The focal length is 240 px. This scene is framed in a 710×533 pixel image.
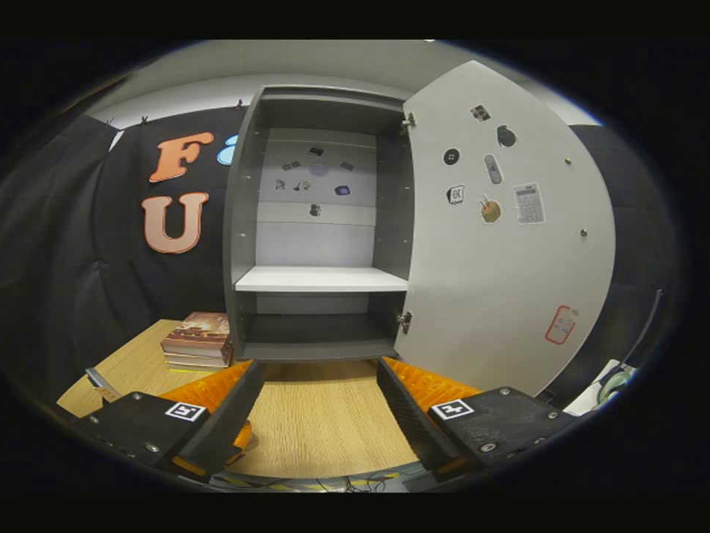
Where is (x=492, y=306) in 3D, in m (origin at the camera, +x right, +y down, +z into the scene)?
(0.195, 0.059, 0.284)

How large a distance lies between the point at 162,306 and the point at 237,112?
1107 mm

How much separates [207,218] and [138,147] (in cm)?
63.7

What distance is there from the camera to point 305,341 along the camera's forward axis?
2.029 ft

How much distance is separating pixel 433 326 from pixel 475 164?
13.27 inches

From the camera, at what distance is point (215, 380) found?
9.7 cm

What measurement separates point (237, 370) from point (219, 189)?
944 millimetres

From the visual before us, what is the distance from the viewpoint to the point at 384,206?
2.356ft

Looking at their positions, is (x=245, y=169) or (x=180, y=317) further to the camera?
(x=180, y=317)

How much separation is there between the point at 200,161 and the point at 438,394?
1.11 metres

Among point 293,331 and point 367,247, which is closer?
point 293,331

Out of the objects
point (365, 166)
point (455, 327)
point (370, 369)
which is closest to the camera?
point (455, 327)

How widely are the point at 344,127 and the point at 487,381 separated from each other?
33.86 inches

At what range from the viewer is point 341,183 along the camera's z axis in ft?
2.48

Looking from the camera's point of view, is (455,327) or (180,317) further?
(180,317)

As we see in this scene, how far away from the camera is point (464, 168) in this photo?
329mm

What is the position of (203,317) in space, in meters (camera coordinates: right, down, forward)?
(-0.510, 0.200, 0.660)

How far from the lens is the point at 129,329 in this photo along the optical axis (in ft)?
2.31

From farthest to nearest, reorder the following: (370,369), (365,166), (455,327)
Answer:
(365,166), (370,369), (455,327)

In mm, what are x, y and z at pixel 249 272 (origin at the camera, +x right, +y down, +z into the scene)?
(-282, 19, 587)

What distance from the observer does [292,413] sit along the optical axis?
0.42 meters

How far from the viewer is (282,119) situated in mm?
587

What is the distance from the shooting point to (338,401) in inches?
19.18
